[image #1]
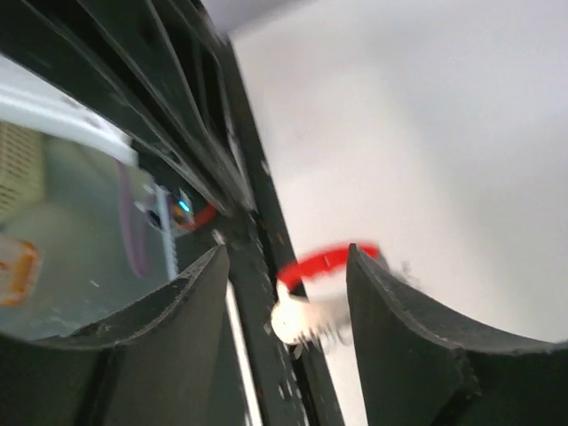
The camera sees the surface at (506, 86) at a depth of 17.2 in.
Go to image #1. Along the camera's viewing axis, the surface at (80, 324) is 20.2 in out.
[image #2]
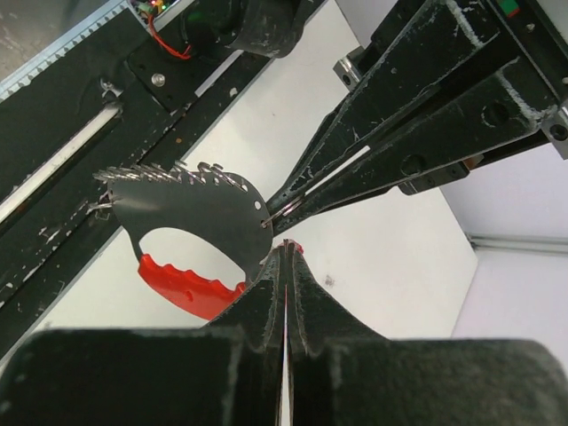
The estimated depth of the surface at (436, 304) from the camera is 31.8 in.
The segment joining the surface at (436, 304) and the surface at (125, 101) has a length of 28.0 in.
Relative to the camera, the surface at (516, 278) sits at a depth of 33.3 in.
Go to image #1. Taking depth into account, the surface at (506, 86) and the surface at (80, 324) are 24.2 in apart.
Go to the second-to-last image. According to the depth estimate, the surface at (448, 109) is 17.8 in from the camera.
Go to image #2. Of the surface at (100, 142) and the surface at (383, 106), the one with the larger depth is the surface at (100, 142).
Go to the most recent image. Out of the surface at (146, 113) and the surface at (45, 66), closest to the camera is the surface at (45, 66).
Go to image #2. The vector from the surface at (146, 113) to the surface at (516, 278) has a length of 32.9 in.
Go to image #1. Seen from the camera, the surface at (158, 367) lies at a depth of 2.9 in.
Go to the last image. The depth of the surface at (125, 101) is 15.7 in.
